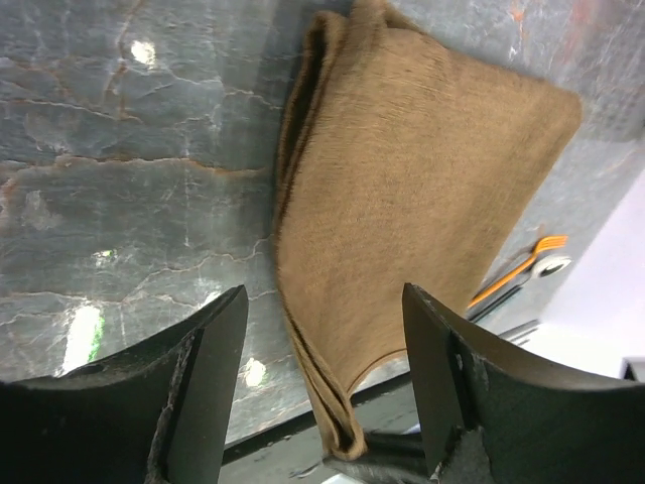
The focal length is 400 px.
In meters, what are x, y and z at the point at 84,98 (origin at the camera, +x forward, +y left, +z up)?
(0.107, 0.067, 0.040)

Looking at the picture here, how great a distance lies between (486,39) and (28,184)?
0.694 ft

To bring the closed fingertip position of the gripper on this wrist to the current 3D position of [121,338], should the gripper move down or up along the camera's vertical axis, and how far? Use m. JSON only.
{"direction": "down", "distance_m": 0.019}

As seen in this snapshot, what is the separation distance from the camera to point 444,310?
0.119m

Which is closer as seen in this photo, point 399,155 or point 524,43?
point 399,155

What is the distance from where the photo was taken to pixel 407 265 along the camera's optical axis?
268 millimetres

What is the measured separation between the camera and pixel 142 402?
0.217 feet

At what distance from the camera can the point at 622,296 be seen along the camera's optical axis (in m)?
0.706

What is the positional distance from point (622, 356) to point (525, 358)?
2.701ft

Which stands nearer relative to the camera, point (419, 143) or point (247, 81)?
point (247, 81)

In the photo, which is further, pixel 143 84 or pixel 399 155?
pixel 399 155

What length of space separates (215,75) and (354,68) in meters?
0.048

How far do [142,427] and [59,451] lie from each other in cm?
1.6

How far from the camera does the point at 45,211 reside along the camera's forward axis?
4.54 inches

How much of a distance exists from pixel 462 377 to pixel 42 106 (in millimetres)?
123

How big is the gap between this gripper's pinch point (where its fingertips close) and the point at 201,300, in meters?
0.060

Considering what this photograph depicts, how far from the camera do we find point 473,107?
0.199 metres

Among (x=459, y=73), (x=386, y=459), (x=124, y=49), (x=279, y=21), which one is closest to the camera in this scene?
(x=124, y=49)

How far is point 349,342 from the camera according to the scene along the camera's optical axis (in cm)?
27.3

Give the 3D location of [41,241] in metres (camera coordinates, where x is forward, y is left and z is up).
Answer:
(0.119, 0.087, 0.001)

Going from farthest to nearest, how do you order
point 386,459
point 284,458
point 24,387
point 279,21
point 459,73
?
1. point 284,458
2. point 386,459
3. point 459,73
4. point 279,21
5. point 24,387

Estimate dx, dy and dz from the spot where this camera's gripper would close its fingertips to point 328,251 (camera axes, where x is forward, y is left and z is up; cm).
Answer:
(5.1, -0.2, 1.5)

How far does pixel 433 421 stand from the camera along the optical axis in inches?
4.23

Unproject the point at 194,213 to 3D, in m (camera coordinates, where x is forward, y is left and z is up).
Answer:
(0.148, 0.050, 0.011)

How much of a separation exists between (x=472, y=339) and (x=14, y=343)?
0.144 meters

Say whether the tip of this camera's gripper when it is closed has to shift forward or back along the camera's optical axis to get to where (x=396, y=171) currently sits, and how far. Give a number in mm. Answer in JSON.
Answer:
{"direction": "forward", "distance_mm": 49}

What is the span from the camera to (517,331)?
69.5 cm
